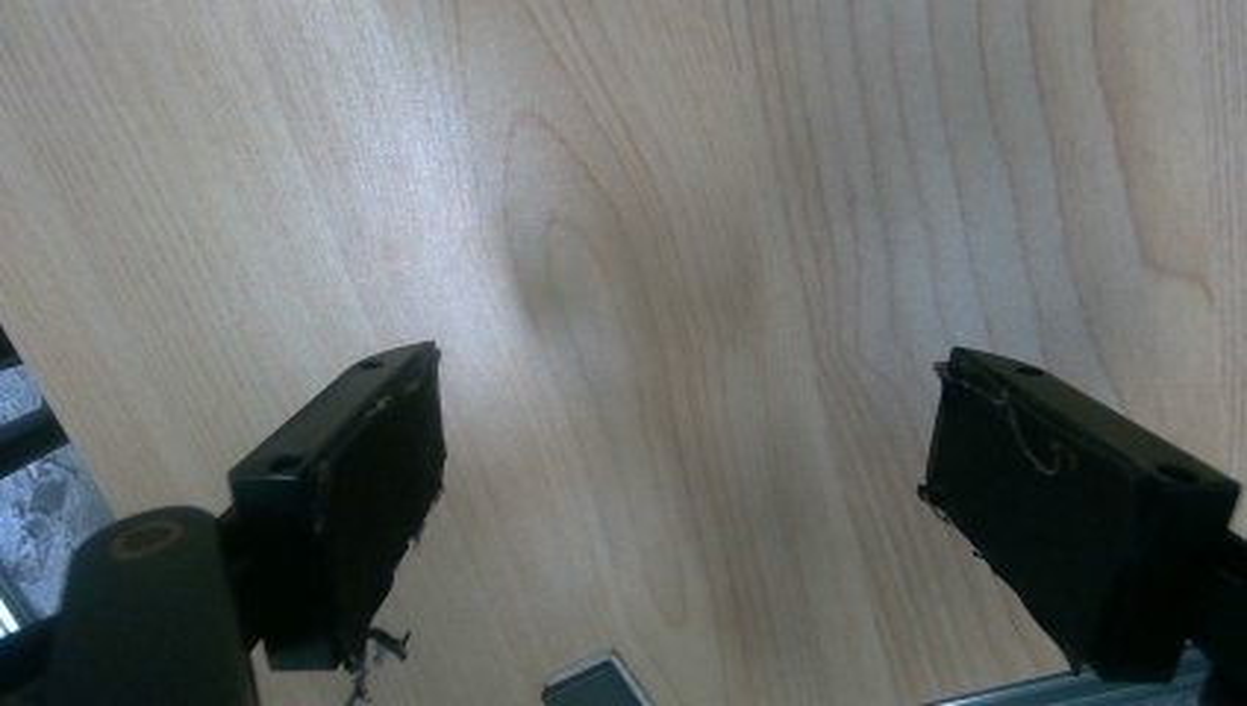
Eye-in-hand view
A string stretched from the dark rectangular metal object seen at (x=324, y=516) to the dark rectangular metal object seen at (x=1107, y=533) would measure 9.9 centimetres.
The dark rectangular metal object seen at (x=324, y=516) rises 6.8 centimetres from the table.
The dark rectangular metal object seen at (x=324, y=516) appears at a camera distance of 7.9 centimetres.
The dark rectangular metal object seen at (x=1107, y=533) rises 7.0 centimetres from the table.
